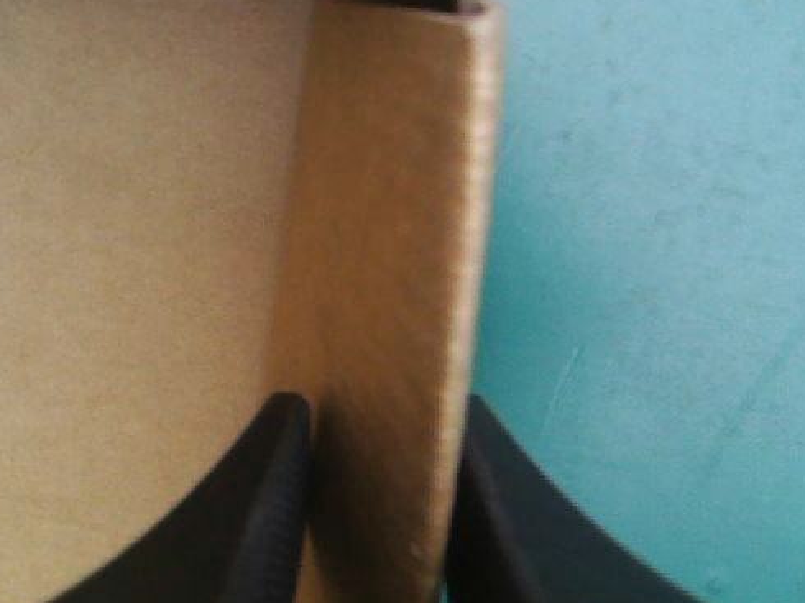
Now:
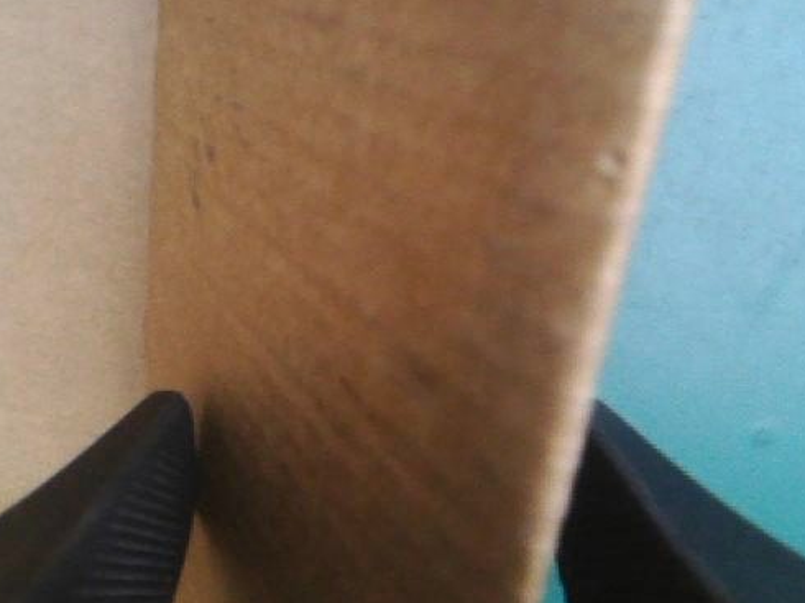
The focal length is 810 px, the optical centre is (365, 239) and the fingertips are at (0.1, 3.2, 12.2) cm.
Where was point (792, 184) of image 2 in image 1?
[726, 367]
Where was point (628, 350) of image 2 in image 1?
[594, 501]
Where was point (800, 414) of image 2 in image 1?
[748, 566]
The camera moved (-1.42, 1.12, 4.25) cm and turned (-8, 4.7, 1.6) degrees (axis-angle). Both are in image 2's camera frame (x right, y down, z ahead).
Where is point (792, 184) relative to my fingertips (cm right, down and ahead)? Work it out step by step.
Match in image 1: (726, 367)
Lens distortion: small
Corrected for the turn = (726, 367) rotated by (8, -4.7, -1.6) degrees = (647, 242)
Shift in x = 647 − 792 = -145 px
Pixels from centre = 647 − 365 = 282 px
Depth = (focal length × move right − pixels from centre × move ahead) ÷ shift = (810 × (-1.42) − 282 × 4.25) ÷ (-145) = (-1150.2 − 1198.5) ÷ (-145) = -2348.7 ÷ (-145) = 16.2 cm
Right of the camera = (x − centre x) × depth ÷ focal length = (792 − 365) × 16.2 ÷ 810 = 8.5 cm
Down from the camera = (y − centre y) × depth ÷ focal length = (184 − 239) × 16.2 ÷ 810 = -1.1 cm
Offset = (right, down, depth) − fingertips = (8.5, -1.1, 16.2) − (0.1, 3.2, 12.2) = (8.4, -4.3, 4.0) cm
Would closing now pinch that exact spot? no
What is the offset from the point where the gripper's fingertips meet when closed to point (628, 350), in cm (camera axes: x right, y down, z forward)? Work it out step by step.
Match in image 1: (594, 501)
Lens distortion: small
Corrected for the turn = (594, 501) rotated by (8, -4.7, -1.6) degrees = (523, 372)
Shift in x = 523 − 628 = -105 px
Pixels from centre = 523 − 365 = 158 px
Depth = (focal length × move right − pixels from centre × move ahead) ÷ shift = (810 × (-1.42) − 158 × 4.25) ÷ (-105) = (-1150.2 − 671.5) ÷ (-105) = -1821.7 ÷ (-105) = 17.3 cm
Right of the camera = (x − centre x) × depth ÷ focal length = (628 − 365) × 17.3 ÷ 810 = 5.6 cm
Down from the camera = (y − centre y) × depth ÷ focal length = (350 − 239) × 17.3 ÷ 810 = 2.4 cm
Offset = (right, down, depth) − fingertips = (5.6, 2.4, 17.3) − (0.1, 3.2, 12.2) = (5.5, -0.8, 5.1) cm
Would closing now pinch that exact spot? no
